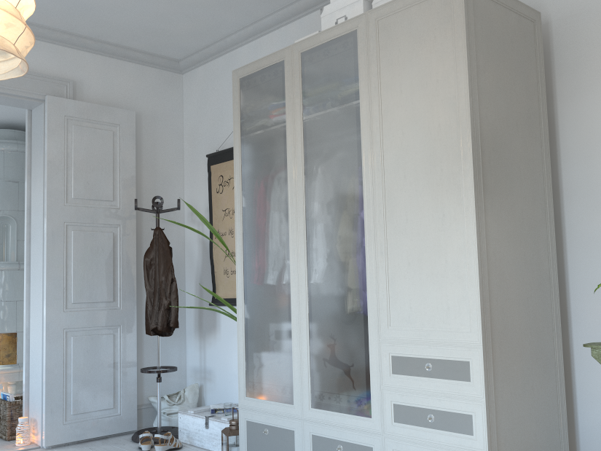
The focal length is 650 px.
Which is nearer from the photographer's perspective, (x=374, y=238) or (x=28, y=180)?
(x=374, y=238)

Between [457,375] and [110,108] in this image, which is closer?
[457,375]

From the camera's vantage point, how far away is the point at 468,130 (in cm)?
240

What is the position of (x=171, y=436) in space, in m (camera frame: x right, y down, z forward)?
(-0.81, 1.33, 4.05)

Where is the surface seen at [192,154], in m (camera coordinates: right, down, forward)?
(-0.85, -0.56, 5.07)

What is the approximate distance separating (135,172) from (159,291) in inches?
37.7

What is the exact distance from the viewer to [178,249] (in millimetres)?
5052

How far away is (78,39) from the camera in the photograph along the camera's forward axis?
4540 millimetres

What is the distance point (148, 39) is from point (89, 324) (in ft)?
6.80

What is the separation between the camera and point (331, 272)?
5.18 meters

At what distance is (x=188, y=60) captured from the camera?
502 centimetres

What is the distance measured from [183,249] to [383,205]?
8.95 feet

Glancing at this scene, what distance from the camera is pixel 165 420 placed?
15.2ft

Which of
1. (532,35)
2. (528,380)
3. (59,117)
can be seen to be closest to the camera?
(528,380)

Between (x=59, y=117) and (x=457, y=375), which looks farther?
(x=59, y=117)

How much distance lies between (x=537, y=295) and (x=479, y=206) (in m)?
0.53

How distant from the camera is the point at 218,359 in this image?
471 cm

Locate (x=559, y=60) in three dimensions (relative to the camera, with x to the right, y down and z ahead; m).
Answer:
(1.16, -0.74, 2.93)

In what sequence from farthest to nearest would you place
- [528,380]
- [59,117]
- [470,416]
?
[59,117], [528,380], [470,416]

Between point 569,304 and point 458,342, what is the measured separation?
757 mm

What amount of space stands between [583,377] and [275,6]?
2848 mm

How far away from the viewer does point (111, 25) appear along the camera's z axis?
439cm

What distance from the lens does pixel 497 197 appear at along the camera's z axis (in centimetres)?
249
